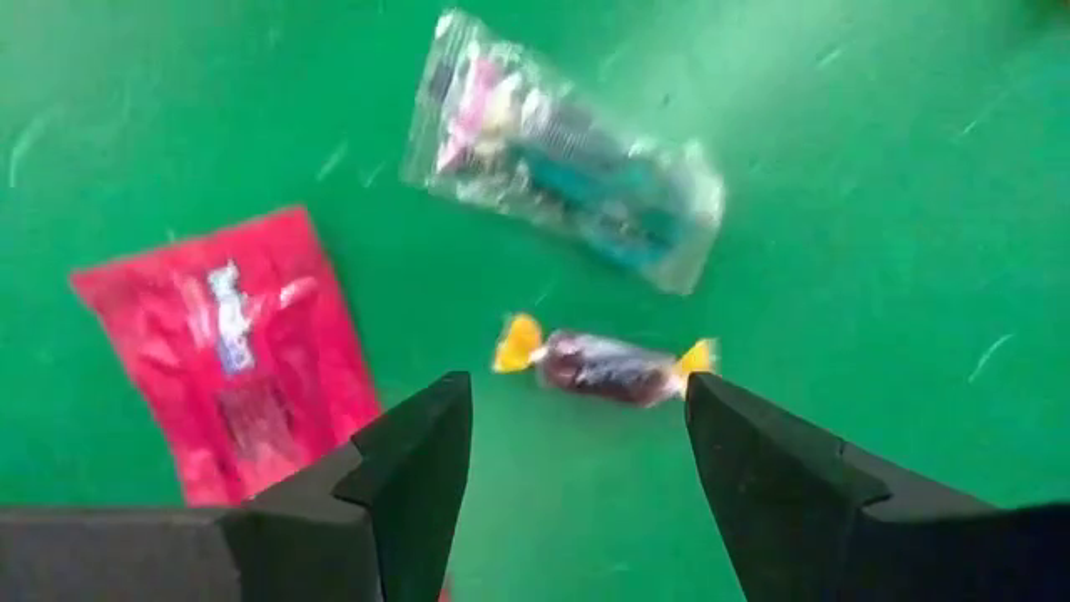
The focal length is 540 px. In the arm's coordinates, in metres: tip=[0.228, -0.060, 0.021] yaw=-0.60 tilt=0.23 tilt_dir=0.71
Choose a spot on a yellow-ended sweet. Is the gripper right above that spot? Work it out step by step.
Yellow-ended sweet: pixel (606, 363)
Where the gripper would land: (569, 361)
Error right in the picture: about 0.010 m
Error up in the picture: about 0.000 m
Picture right, in the arm's axes = (cos(yaw), sin(yaw)) = (cos(-0.60), sin(-0.60)) = (0.825, -0.565)
Picture up, in the arm's axes = (-sin(yaw), cos(yaw)) = (0.565, 0.825)
Move = error right * picture right + error up * picture up = 0.010 * (0.825, -0.565) + 0.000 * (0.565, 0.825) = (0.008, -0.006) m
New position = tip + move = (0.228, -0.060) + (0.008, -0.006) = (0.236, -0.066) m
Distance to move = sqrt(0.008^2 + (-0.006)^2) = 0.010 m
Lined up (within 0.02 m)? 0.010 < 0.02, so yes
